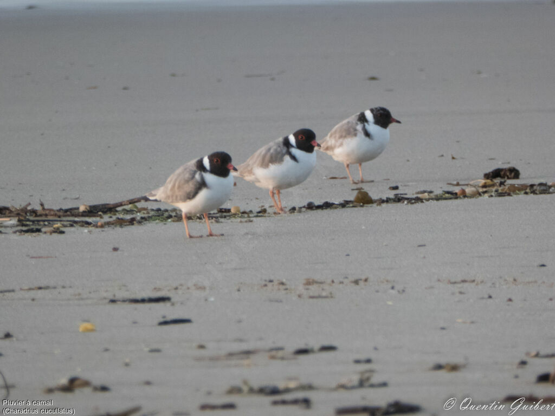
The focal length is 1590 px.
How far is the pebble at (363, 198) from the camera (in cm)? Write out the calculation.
Endpoints: (353, 200), (373, 200)
Physical span: about 16.5 cm
Span in the image = 373 - 353 = 20 px
Distance from the camera = focal length * physical span / span in the image = 1590 * 16.5 / 20 = 1311.8 cm
